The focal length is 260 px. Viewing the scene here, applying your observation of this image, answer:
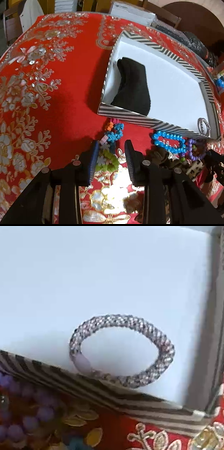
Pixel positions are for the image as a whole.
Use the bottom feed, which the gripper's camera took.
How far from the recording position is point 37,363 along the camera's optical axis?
11.8 cm

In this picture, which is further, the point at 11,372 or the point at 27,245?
the point at 27,245

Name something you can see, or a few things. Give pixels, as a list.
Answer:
- silver bracelet (122, 356)

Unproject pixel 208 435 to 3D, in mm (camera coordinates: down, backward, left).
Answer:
(52, -129, -56)

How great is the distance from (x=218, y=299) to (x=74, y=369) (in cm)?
11.6

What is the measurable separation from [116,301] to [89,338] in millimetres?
40

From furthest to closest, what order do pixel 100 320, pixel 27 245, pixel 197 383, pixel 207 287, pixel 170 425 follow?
1. pixel 27 245
2. pixel 207 287
3. pixel 100 320
4. pixel 197 383
5. pixel 170 425

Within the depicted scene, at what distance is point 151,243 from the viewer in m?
0.24

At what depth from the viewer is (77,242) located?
0.814ft

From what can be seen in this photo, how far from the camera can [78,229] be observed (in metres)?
0.27

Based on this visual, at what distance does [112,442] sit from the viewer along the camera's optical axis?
0.13 meters

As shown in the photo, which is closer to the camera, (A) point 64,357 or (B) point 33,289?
(A) point 64,357

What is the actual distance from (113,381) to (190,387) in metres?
0.05

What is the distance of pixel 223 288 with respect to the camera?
0.17 m

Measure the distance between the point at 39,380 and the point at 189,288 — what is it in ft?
0.45

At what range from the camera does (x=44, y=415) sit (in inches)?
4.96

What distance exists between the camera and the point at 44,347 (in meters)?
0.17

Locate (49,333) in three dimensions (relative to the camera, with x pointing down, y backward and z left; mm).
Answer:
(-4, -175, 44)
